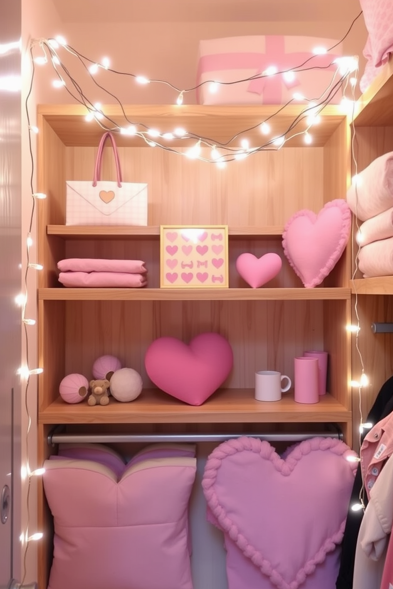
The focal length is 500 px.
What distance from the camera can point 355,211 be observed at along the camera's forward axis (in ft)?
5.07

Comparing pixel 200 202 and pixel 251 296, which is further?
pixel 200 202

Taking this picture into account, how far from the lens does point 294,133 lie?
1808mm

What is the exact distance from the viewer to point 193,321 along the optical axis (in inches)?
77.3

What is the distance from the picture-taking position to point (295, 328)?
1.97 meters

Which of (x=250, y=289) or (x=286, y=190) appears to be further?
(x=286, y=190)

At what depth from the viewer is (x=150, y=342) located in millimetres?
1965

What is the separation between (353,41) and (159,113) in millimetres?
864

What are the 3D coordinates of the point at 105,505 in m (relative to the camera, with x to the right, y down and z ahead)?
(-0.30, 0.69, 1.65)

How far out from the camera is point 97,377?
187cm

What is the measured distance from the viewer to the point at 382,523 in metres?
1.23

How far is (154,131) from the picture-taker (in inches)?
69.1

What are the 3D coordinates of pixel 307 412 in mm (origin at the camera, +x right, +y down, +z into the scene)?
(367, 389, 1656)

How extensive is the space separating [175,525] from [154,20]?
1.87 metres

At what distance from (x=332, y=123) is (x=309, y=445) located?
110 centimetres

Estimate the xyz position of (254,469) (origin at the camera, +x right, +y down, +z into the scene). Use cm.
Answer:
(19, 57, 165)

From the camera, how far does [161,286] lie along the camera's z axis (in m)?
1.70

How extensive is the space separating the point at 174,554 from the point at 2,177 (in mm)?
1440

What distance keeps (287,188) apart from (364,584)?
134 centimetres

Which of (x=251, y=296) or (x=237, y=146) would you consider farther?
(x=237, y=146)

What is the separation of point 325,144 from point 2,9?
57.4 inches
